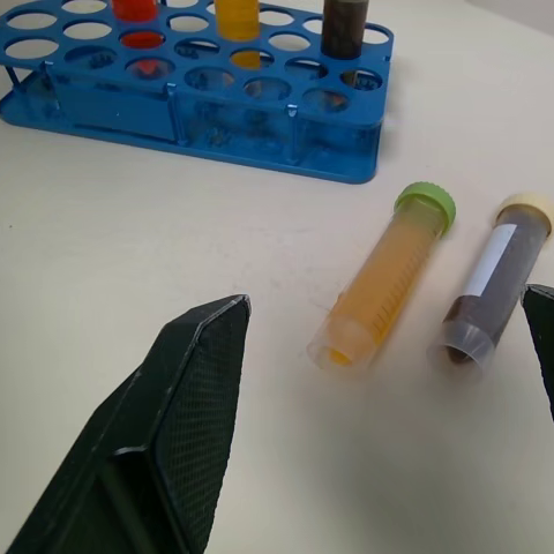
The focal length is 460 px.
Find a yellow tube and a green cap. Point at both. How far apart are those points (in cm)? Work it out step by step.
Yellow tube: pixel (358, 323), depth ≈ 19.9 cm
Green cap: pixel (427, 191), depth ≈ 24.8 cm
Offset in the image plane ≈ 7.8 cm
Depth offset = 24.8 − 19.9 = 4.9 cm
Distance = √(offset in the image plane² + depth offset²) = √(7.8² + 4.9²) = 9.2 cm
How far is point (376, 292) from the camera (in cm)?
21.2
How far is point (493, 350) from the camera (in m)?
0.200
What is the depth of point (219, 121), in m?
0.290
